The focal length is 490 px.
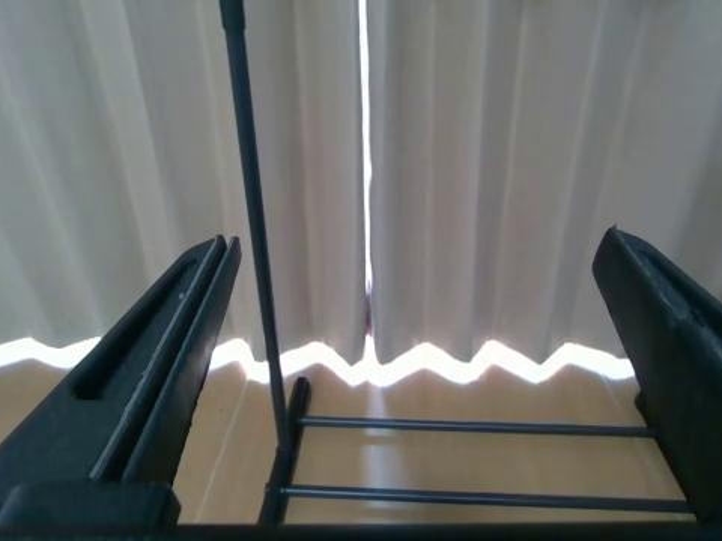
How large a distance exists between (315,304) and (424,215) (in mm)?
311

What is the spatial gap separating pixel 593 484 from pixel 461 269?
18.01 inches

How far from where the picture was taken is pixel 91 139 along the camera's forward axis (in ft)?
3.04

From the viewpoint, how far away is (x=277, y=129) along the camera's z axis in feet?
2.87

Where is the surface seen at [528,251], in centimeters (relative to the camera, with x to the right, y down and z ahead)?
(33.0, -3.8, 95.5)

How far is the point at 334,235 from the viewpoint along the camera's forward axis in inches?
38.60

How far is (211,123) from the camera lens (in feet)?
2.92

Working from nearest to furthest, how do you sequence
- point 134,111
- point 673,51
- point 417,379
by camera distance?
1. point 673,51
2. point 134,111
3. point 417,379

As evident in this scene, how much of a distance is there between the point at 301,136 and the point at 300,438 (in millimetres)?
571

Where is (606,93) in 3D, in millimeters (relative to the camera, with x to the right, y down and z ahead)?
(410, -295, 800)

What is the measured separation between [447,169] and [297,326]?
473 millimetres

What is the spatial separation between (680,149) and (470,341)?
1.780ft

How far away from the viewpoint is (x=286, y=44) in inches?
31.75

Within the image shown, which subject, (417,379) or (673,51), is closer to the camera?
(673,51)

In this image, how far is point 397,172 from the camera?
0.90 metres

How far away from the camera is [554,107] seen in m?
0.82

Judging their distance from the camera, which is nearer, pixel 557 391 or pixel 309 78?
pixel 309 78

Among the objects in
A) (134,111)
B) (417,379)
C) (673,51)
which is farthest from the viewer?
(417,379)

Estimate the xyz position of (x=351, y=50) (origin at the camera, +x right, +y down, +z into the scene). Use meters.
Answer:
(-0.016, -0.364, 0.809)

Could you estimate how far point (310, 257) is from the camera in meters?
1.01

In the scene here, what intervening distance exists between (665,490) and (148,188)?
1104 mm

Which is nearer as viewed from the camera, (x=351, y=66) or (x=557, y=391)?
(x=351, y=66)

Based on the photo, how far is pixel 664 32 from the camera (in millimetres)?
748
